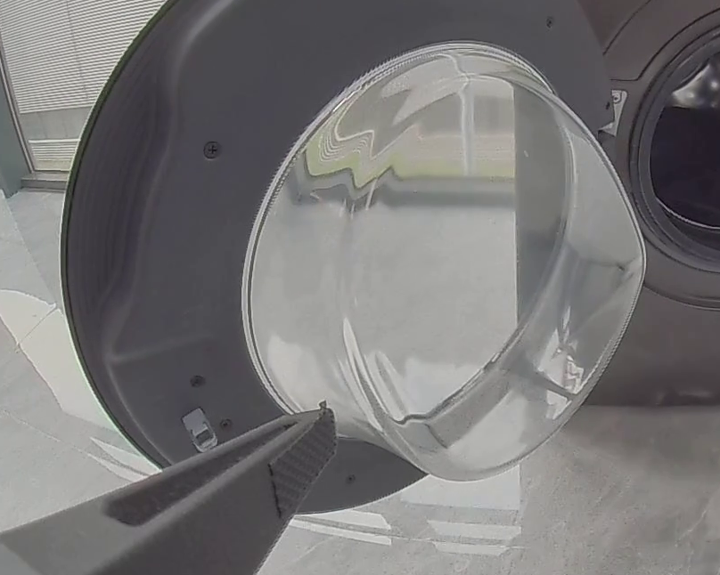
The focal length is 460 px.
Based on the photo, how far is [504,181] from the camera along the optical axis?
31.3cm

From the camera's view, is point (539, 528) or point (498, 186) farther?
point (539, 528)

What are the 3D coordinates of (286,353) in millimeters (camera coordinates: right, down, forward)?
(-43, 38, 285)

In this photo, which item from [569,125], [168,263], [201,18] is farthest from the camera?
[569,125]

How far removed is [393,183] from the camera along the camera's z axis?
26.9cm

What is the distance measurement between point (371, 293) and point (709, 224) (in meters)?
0.51

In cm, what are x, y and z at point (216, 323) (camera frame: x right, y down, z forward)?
(-7.4, 1.9, 25.1)

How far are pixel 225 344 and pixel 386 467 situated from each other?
18.6 cm

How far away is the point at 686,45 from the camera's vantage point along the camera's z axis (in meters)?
0.33

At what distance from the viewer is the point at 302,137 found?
0.23 meters

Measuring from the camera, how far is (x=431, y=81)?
0.25m

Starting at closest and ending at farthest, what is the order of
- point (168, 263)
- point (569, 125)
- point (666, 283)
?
point (168, 263), point (569, 125), point (666, 283)

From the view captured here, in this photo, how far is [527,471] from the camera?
65.5cm

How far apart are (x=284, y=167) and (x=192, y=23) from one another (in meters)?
0.08

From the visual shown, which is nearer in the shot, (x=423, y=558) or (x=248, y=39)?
(x=248, y=39)

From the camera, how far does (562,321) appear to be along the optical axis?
37.6cm

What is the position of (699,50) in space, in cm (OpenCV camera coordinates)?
(31.8, -22.8, 32.2)

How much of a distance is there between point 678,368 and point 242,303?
0.63 metres

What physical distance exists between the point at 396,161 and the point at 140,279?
0.15 metres

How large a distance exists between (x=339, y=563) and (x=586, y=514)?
34.0 cm

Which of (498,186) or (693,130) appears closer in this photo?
(498,186)

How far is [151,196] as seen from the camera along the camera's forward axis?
20.4 centimetres

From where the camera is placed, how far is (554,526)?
1.903ft
